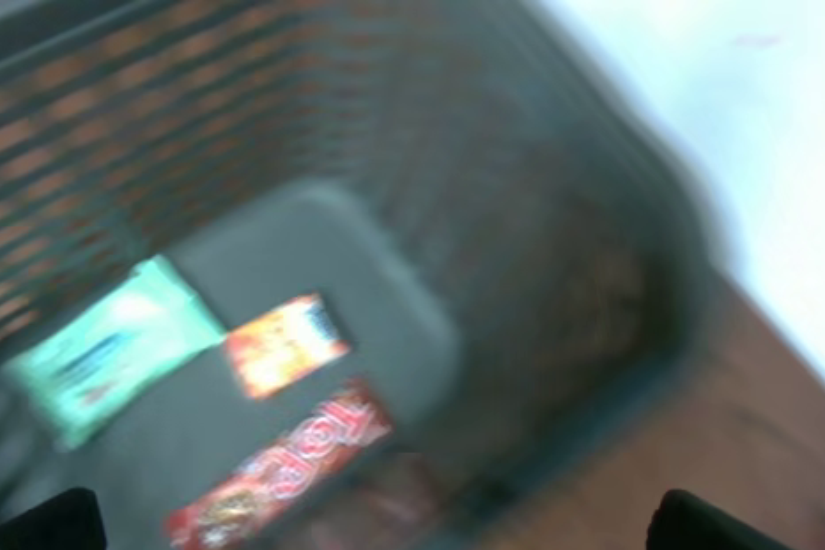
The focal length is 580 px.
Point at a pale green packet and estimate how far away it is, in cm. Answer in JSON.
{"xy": [146, 328], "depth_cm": 42.6}
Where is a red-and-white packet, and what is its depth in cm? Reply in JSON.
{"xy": [216, 522], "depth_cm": 40.4}
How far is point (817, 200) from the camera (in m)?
0.444
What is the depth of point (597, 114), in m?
0.249
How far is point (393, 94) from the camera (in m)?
0.324
